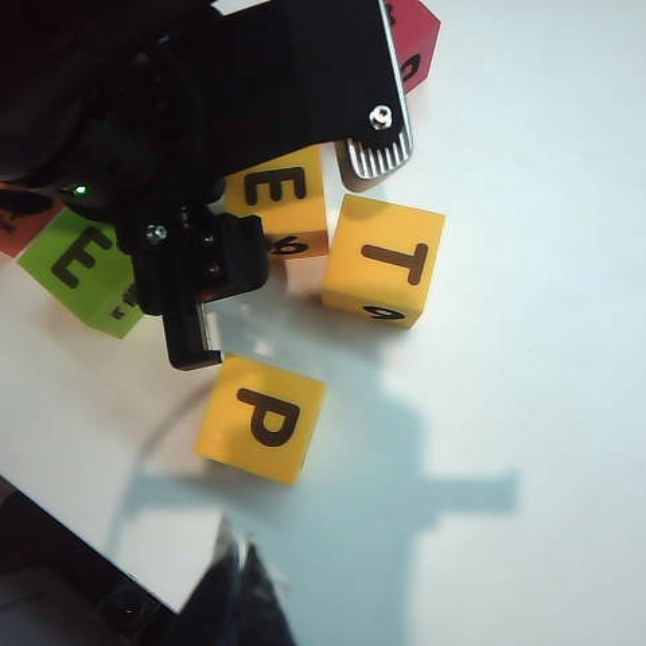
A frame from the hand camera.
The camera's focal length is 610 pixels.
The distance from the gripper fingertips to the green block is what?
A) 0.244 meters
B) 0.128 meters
A
